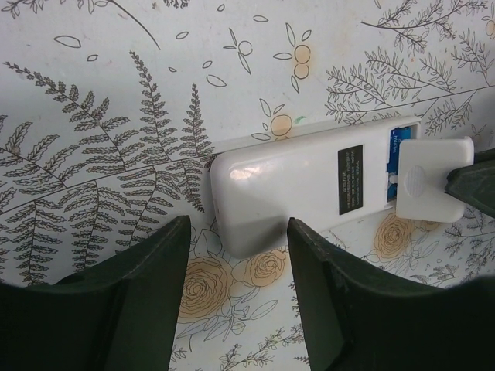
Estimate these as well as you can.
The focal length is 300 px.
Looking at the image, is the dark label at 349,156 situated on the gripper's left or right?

right

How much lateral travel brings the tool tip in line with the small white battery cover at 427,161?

right 10.2 cm

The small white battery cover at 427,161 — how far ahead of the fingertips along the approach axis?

roughly 3.4 cm

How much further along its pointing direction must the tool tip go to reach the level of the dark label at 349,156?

roughly 3.3 cm

